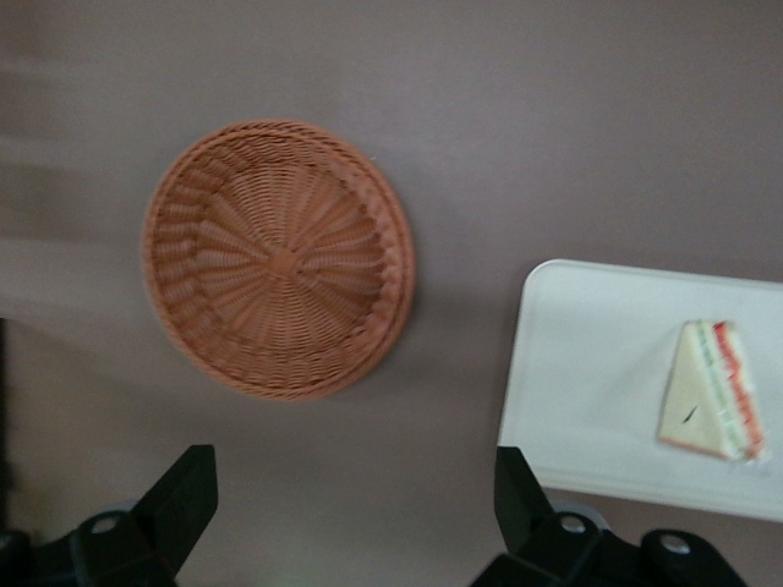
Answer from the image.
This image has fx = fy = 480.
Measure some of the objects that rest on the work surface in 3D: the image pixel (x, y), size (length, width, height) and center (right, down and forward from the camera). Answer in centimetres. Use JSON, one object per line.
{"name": "brown wicker basket", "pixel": [278, 258], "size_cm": [28.4, 28.0, 5.9], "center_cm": [-11.8, -3.1, 51.6]}

